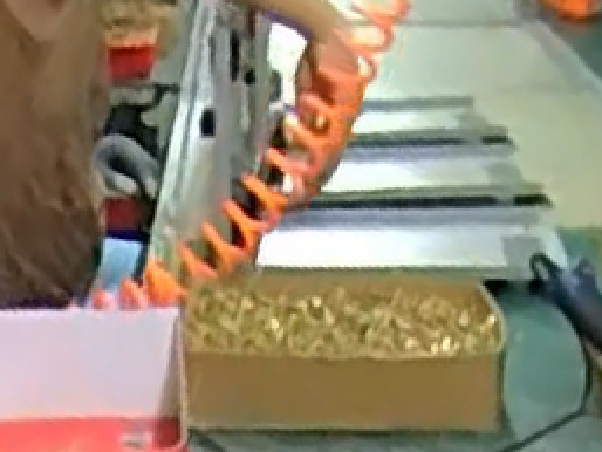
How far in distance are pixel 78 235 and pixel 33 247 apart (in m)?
0.06

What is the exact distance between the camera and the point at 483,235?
1.88 m

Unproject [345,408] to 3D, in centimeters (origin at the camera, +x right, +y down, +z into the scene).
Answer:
(3.8, 15.5, 134.0)

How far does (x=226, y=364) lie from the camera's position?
4.370 feet

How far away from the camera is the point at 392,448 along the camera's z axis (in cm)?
129.7

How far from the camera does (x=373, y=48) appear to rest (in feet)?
5.40

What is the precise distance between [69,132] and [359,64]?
47.3cm

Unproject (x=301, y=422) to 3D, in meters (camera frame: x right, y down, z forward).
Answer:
(0.001, 0.166, 1.339)

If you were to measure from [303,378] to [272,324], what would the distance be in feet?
0.28

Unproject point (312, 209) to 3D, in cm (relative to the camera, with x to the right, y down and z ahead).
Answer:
(1.4, -2.0, 188.3)

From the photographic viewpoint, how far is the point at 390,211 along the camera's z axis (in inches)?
75.77

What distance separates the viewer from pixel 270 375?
133.6cm

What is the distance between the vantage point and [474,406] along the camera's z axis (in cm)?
133.0

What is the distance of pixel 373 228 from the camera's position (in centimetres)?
188.8

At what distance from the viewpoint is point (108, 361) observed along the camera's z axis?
4.286 feet

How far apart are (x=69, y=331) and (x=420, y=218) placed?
0.70 m

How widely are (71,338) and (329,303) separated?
0.25m
